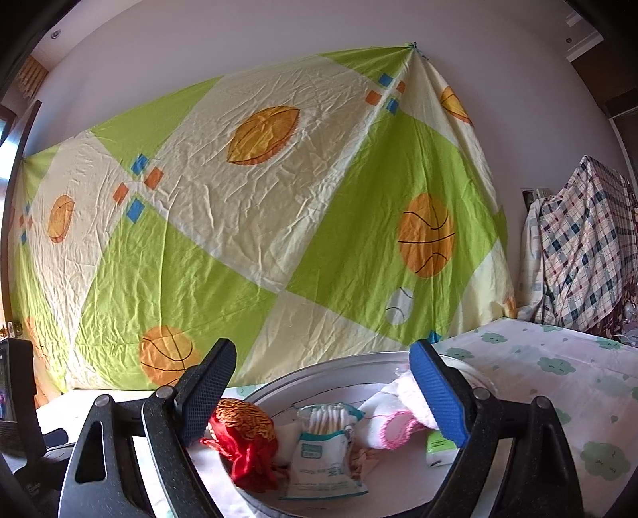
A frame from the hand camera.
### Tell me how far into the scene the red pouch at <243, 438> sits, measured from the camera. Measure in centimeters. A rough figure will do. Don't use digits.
Fifteen centimetres.

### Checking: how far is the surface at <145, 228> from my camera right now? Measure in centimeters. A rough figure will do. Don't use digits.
Thirty-seven centimetres.

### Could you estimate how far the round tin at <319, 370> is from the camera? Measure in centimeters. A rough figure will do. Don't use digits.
Thirty-three centimetres.

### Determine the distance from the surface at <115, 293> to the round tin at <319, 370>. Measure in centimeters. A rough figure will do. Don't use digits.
Forty-two centimetres.

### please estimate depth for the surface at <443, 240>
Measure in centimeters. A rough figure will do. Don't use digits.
Forty-five centimetres.

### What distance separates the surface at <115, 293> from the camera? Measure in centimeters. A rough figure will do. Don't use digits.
Thirty-six centimetres.

